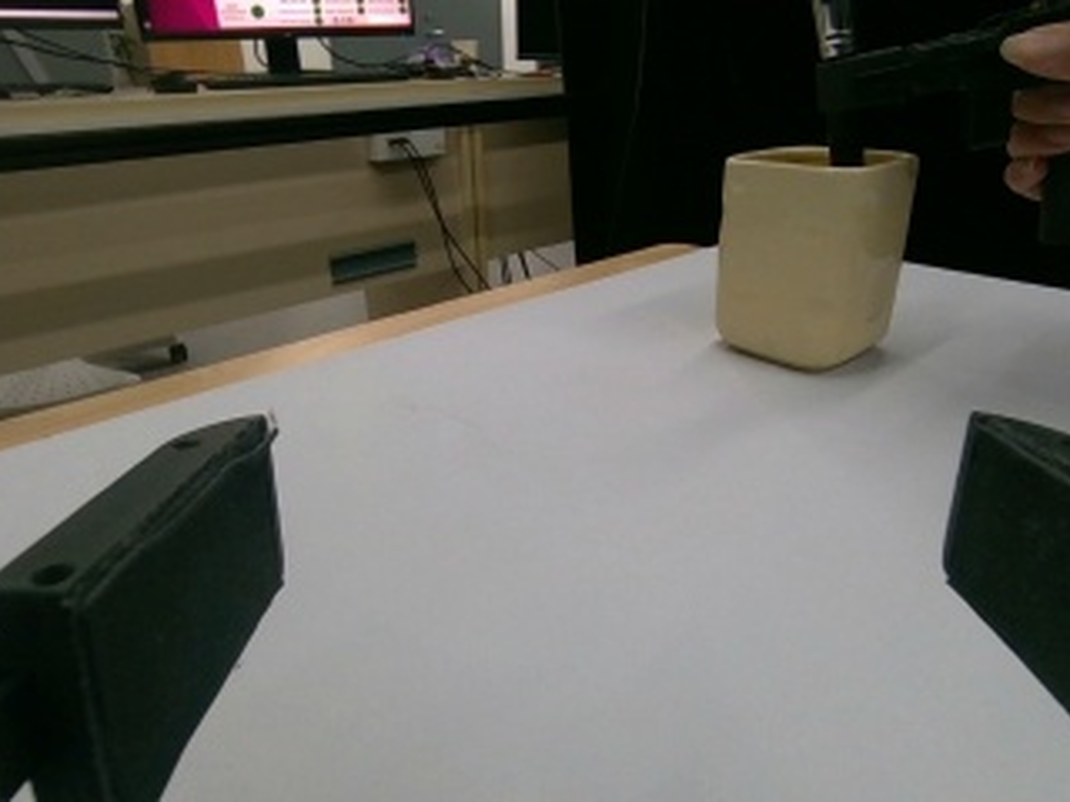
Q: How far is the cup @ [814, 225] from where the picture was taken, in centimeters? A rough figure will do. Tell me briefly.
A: The camera is separated from the cup @ [814, 225] by 36 centimeters.
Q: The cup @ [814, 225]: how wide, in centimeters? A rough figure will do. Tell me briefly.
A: From the image, the width of the cup @ [814, 225] is estimated at 10 centimeters.
